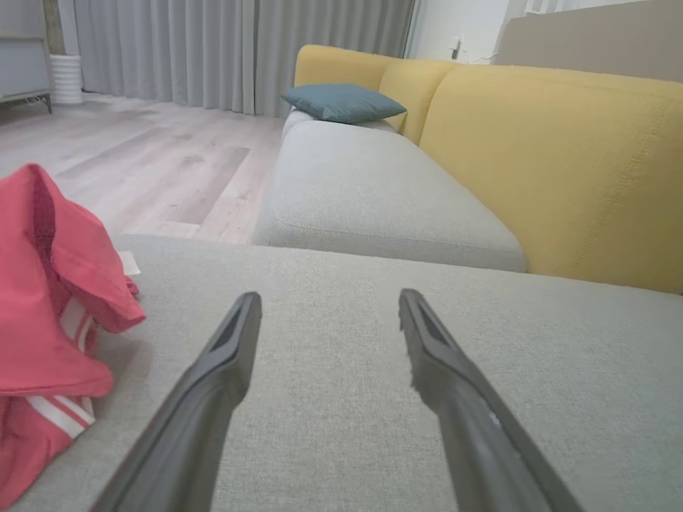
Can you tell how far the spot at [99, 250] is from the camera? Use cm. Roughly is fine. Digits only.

23

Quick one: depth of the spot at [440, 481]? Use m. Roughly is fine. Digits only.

0.22

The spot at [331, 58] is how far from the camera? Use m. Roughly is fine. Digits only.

2.60

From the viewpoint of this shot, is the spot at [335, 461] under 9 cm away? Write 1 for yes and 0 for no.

0

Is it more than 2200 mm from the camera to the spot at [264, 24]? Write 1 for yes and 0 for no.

1

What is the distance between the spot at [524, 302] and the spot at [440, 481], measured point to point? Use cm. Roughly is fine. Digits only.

29

